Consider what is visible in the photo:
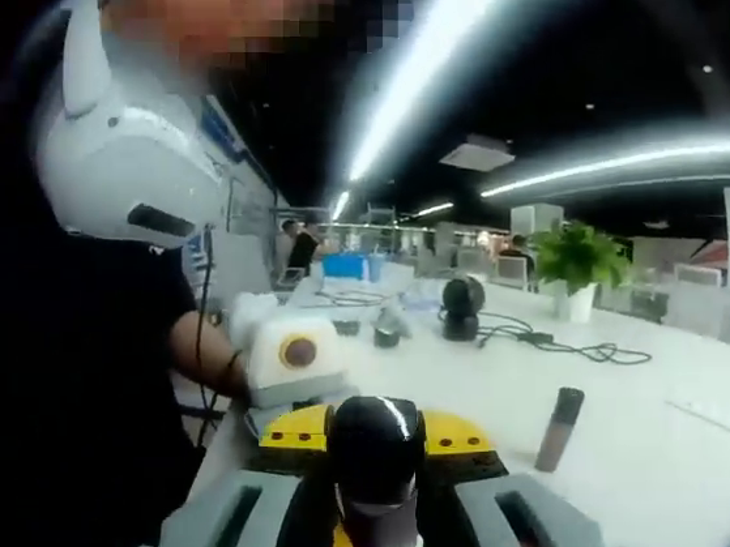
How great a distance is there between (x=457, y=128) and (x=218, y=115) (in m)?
2.977

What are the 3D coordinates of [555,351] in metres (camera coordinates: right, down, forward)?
(0.393, 0.163, 0.460)

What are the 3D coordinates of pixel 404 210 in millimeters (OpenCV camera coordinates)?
(816, -1325, 5704)

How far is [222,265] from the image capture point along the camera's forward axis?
3.689ft

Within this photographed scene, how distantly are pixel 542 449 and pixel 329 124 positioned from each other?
157.45 inches

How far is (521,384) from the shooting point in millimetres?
344

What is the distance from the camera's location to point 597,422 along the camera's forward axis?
209 mm

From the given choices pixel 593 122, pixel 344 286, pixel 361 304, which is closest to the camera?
pixel 361 304

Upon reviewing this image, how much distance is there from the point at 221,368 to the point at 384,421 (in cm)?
29.7

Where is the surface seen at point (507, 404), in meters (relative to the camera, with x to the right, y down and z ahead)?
(0.181, 0.170, 0.295)

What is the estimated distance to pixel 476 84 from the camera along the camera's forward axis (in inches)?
85.57

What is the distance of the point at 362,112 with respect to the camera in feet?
9.994

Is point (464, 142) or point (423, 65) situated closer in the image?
point (423, 65)

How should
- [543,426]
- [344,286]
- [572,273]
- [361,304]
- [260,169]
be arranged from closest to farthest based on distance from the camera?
[543,426]
[572,273]
[361,304]
[344,286]
[260,169]

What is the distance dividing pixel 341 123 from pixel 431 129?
1227 mm

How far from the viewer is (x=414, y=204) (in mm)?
5648

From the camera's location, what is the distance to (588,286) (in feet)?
2.075

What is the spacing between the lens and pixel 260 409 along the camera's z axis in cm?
18.1

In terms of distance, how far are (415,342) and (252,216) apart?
426.5 cm

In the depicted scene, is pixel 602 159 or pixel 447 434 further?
pixel 602 159

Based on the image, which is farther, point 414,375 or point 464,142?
point 464,142

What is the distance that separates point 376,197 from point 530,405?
579.1 cm

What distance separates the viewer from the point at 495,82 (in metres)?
2.057
